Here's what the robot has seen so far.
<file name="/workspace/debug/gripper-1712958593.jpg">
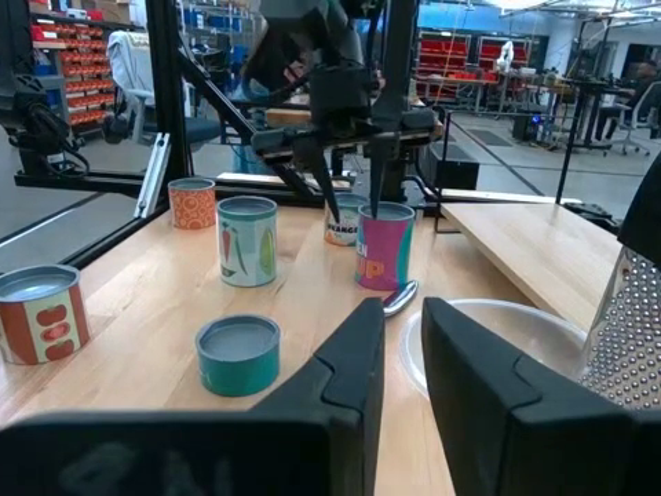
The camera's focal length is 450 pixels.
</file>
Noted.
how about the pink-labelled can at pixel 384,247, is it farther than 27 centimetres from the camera Yep.
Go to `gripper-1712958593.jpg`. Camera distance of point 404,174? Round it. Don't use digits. Seventy-three centimetres.
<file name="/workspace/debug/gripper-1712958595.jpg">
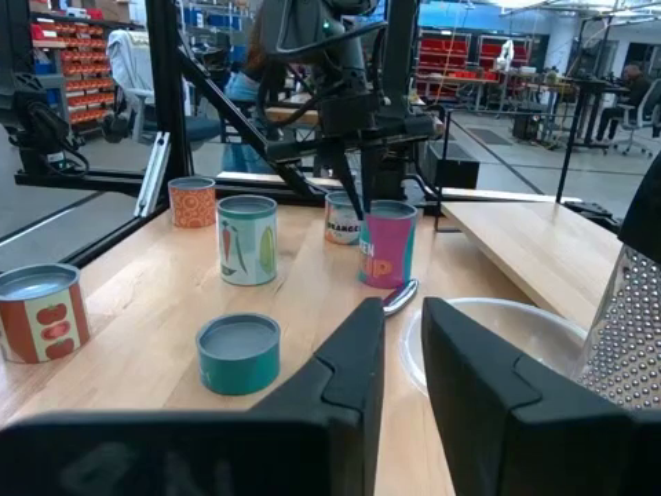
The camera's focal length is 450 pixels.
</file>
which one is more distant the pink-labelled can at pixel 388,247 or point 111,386 The pink-labelled can at pixel 388,247.
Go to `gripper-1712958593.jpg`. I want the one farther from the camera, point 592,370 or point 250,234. Point 250,234.
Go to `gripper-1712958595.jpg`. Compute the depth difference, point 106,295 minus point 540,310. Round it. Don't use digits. Ten centimetres.
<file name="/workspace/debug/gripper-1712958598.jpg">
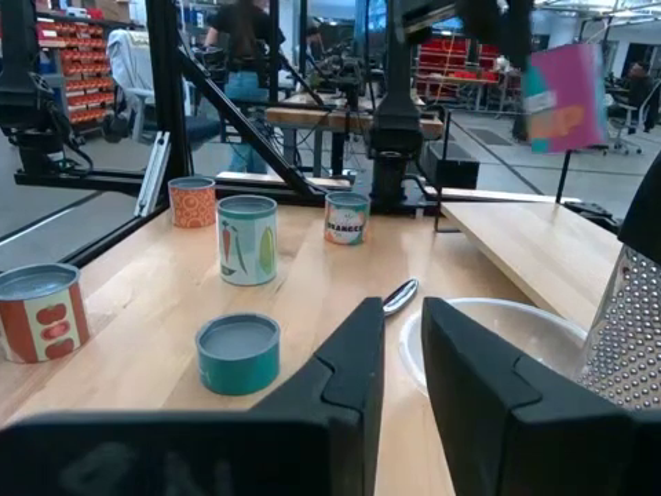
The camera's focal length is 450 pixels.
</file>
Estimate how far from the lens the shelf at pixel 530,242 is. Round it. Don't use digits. Fifty-three centimetres.
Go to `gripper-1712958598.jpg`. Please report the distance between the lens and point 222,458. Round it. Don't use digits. Three centimetres.
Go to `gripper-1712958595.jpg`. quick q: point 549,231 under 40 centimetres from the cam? Nope.
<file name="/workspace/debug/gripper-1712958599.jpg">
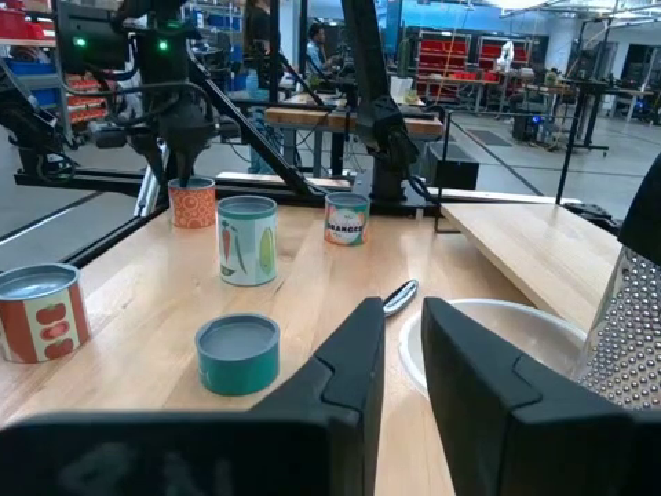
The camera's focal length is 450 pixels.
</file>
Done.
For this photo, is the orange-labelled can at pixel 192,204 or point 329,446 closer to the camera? Point 329,446.
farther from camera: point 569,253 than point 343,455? Yep.
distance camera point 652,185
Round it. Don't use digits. Seventeen centimetres.
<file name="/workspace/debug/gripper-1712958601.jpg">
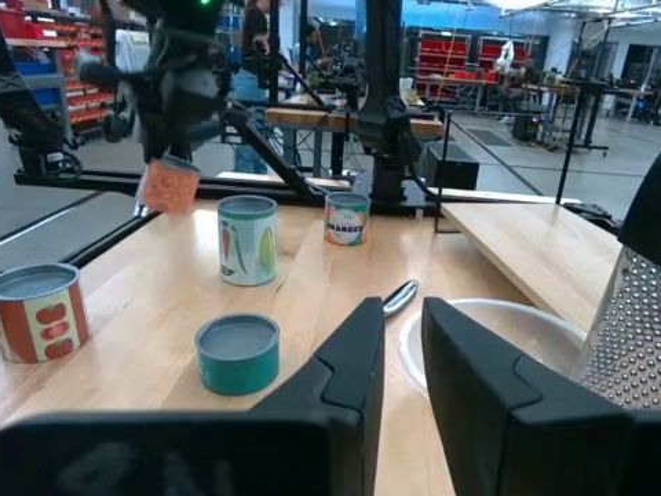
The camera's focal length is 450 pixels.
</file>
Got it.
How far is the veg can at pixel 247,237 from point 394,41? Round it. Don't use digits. Thirty-seven centimetres.
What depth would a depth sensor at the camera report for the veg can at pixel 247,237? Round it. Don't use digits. Forty-eight centimetres.
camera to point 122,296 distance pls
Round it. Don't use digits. Forty-seven centimetres.
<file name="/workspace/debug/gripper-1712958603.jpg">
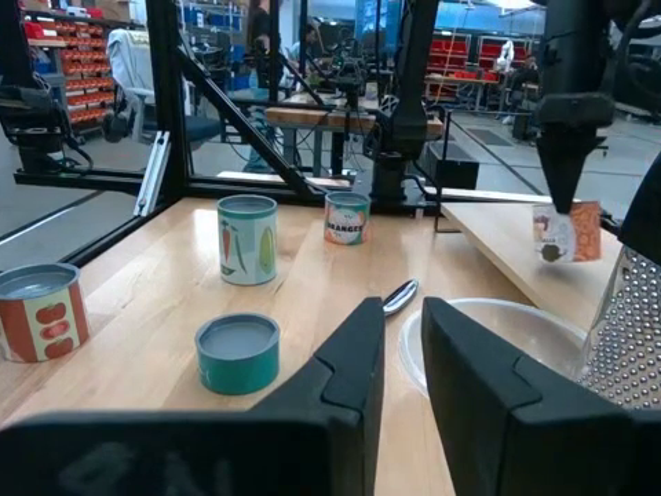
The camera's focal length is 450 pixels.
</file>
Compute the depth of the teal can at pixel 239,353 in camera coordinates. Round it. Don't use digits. Thirty-five centimetres.
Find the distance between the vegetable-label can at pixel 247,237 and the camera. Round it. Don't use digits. Forty-eight centimetres.
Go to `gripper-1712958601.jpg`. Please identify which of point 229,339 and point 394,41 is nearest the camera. Point 229,339.
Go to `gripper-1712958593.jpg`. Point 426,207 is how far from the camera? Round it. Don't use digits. Seventy-four centimetres.
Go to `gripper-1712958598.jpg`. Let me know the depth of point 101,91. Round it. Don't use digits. Four hundred four centimetres.
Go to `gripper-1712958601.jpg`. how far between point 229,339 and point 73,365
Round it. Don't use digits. Thirteen centimetres.
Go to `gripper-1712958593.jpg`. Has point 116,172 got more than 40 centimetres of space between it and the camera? Yep.
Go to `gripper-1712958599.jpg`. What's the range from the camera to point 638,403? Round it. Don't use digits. Nineteen centimetres.
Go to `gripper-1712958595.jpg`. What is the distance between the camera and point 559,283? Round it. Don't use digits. Forty-three centimetres.
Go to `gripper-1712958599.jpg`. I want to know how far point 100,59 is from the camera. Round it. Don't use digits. Fifty-two centimetres.
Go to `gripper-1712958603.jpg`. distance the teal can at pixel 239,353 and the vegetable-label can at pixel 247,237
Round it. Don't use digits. Sixteen centimetres.
